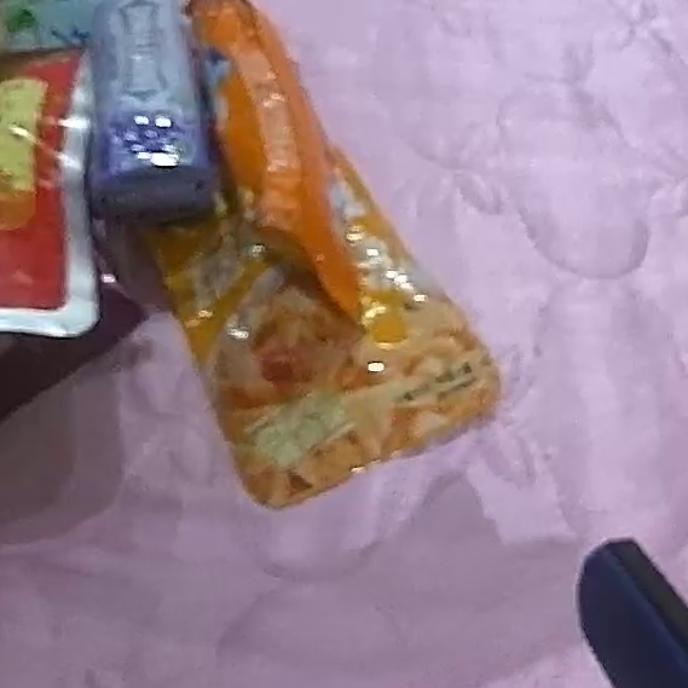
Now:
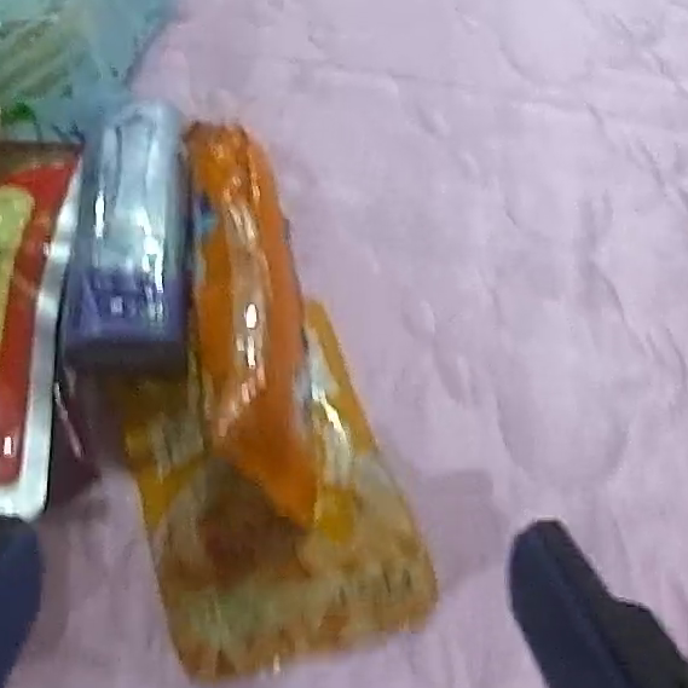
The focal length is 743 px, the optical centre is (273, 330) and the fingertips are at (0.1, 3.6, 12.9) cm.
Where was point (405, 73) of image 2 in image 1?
out of view
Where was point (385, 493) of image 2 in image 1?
[430, 296]
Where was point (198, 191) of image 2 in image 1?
[207, 48]
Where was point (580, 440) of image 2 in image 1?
[606, 238]
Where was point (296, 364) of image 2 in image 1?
[328, 177]
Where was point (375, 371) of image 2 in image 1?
[399, 194]
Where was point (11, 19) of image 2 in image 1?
out of view
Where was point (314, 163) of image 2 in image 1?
[309, 35]
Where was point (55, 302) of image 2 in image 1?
[80, 161]
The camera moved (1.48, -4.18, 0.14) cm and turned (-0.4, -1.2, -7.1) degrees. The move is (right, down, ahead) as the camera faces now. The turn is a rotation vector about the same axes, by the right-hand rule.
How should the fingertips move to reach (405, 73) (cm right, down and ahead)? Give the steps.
In image 1: out of view, so can't triangulate
Depth: about 23.7 cm
Right of the camera: about 4.4 cm
Down from the camera: about -8.7 cm
Offset = (right, down, depth) - fingertips = (4.4, -8.7, 23.7) - (0.1, 3.6, 12.9) = (4.3, -12.3, 10.8) cm
Between the fingers? no
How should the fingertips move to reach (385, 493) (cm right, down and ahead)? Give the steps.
In image 1: (430, 296)
Lens distortion: small
With the camera's turn undone = (430, 296) rotated by (0.4, 1.2, 7.1) degrees = (450, 311)
Disparity in y = 311 - 493 = -182 px
Pixels from centre = 311 - 330 = -19 px
Depth = (focal length * move down - pixels from centre * move ahead) / disparity = (743 * (-4.18) - (-19) * 0.14) / (-182) = (-3105.74 - (-2.66)) / (-182) = -3103.08 / (-182) = 17.0 cm
Right of the camera = (x - centre x) * depth / focal length = (385 - 273) * 17.0 / 743 = 2.6 cm
Down from the camera = (y - centre y) * depth / focal length = (493 - 330) * 17.0 / 743 = 3.7 cm
Offset = (right, down, depth) - fingertips = (2.6, 3.7, 17.0) - (0.1, 3.6, 12.9) = (2.5, 0.1, 4.1) cm
Between the fingers? no
